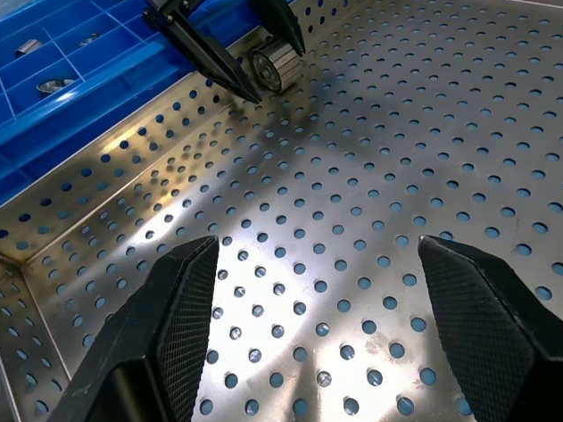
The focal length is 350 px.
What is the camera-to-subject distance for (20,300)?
205 millimetres

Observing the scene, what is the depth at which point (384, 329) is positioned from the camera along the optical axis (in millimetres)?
163

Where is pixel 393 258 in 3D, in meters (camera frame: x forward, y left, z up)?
(0.182, -0.058, -0.024)

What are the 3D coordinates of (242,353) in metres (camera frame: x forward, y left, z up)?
(0.172, 0.019, -0.070)

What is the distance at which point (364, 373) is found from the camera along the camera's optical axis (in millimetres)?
154

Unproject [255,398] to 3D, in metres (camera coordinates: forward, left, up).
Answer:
(0.159, 0.012, -0.085)

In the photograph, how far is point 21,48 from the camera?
0.400m

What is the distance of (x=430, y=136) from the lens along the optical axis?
0.734ft

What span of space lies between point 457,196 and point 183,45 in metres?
0.192

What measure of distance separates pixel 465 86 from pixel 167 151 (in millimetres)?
219

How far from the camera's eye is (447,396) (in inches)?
5.60

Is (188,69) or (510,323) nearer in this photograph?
(510,323)

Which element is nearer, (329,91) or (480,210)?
(480,210)

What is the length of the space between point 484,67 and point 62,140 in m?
0.298

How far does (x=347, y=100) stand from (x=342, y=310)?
0.520ft

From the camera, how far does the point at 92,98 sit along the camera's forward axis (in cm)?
23.8

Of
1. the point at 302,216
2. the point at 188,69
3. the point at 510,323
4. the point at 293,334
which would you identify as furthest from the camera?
the point at 188,69

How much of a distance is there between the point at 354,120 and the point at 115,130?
6.43 inches

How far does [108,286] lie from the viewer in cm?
21.3

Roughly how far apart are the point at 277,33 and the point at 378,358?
233 mm

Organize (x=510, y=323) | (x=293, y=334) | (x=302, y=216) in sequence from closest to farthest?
(x=510, y=323) < (x=293, y=334) < (x=302, y=216)

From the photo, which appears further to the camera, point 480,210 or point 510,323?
point 480,210

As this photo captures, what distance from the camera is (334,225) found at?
20.2 cm
